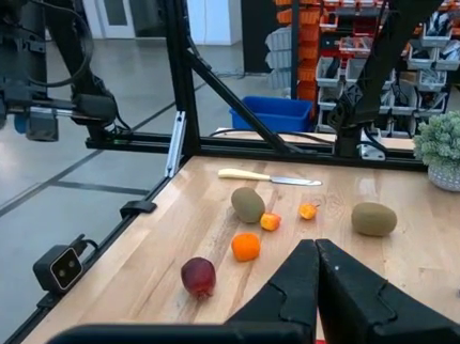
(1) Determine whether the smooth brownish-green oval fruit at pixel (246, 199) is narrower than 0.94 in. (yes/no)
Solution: no
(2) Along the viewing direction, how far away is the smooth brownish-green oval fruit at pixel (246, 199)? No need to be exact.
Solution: 58 cm from the camera.
